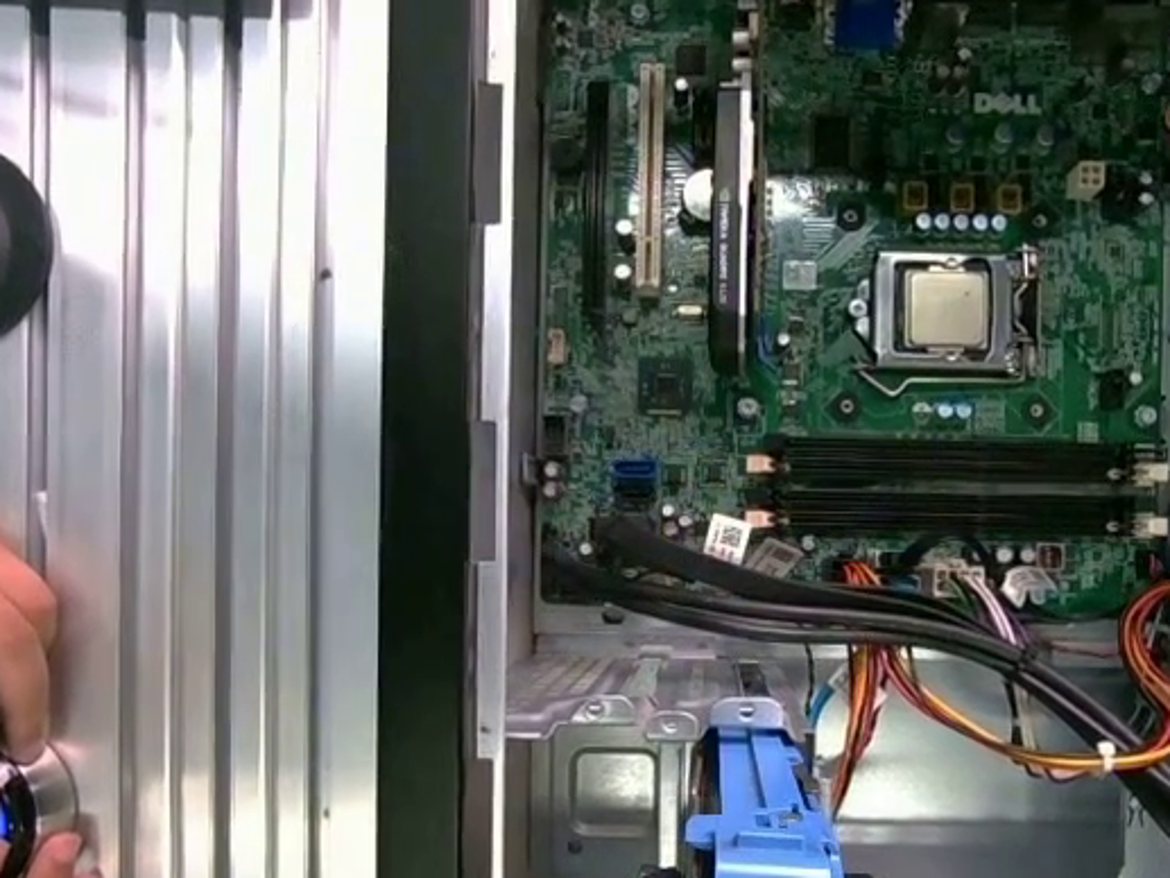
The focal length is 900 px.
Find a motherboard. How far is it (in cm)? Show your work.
Position in the image: (856, 254)
Opposite edges: (543, 290), (1167, 309)
Span in the image = √((1167 - 543)² + (309 - 290)²) = 624 px
Physical span ≈ 24.6 cm
Depth = focal length × physical span / span in the image = 900 × 24.6 / 624 = 35.5 cm
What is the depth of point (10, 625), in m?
0.340
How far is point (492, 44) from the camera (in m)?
0.199
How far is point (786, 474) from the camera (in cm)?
34.5
